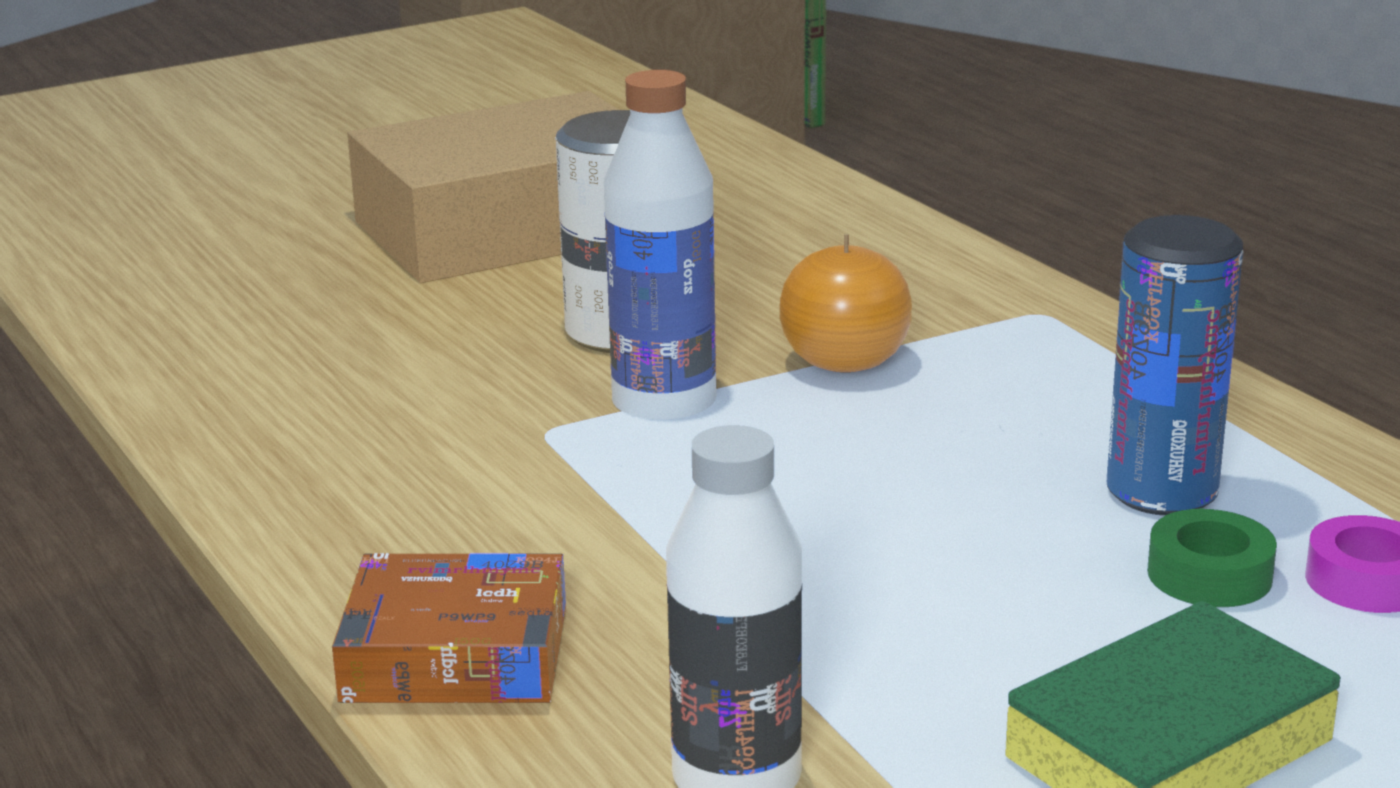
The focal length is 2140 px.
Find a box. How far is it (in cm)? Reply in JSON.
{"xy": [465, 185], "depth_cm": 126.9}
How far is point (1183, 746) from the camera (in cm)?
78.6
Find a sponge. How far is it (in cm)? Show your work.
Location: (1174, 708)
Edge pixels: (1008, 695), (1338, 695)
Size in pixels = 1338 − 1008 = 330 px
Real size ≈ 12.9 cm
Depth = focal length × real size / size in pixels = 2140 × 12.9 / 330 = 83.7 cm
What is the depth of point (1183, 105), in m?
3.887
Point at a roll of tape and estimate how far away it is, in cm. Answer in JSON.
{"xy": [1356, 562], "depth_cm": 92.7}
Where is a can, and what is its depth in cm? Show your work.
Location: (1173, 363)
Edge pixels: (1156, 514), (1186, 216)
Size in pixels = √((1186 − 1156)² + (514 − 216)²) = 300 px
Real size ≈ 14.0 cm
Depth = focal length × real size / size in pixels = 2140 × 14.0 / 300 = 99.9 cm
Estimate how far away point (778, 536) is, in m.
0.773
